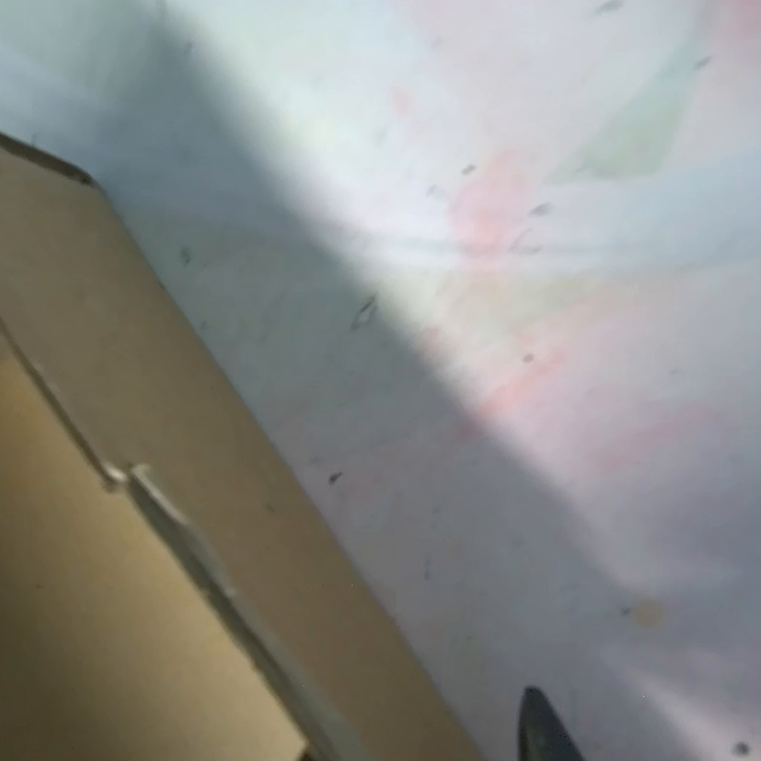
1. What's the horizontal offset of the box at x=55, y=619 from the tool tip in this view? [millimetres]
left: 105 mm
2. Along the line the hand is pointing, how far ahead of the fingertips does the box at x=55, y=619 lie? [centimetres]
4.1 cm
